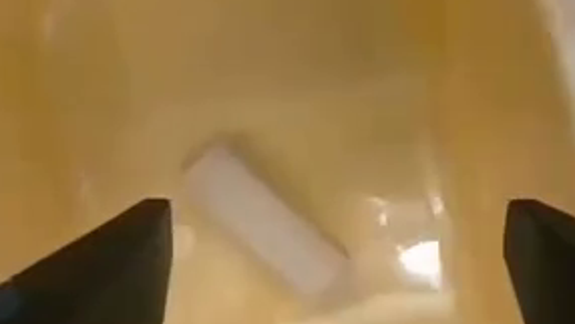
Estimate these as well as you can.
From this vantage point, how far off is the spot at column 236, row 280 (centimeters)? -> 28.0 centimetres
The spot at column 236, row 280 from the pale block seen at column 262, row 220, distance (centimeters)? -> 3.1 centimetres
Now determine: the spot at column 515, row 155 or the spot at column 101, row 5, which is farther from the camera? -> the spot at column 101, row 5
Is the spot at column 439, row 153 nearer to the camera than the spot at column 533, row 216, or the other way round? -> the spot at column 533, row 216
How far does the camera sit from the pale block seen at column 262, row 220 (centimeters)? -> 26.8 centimetres
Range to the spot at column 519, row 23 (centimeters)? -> 16.5 centimetres
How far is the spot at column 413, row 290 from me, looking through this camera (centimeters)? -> 27.6 centimetres
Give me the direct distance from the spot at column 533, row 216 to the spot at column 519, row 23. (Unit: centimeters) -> 8.3 centimetres
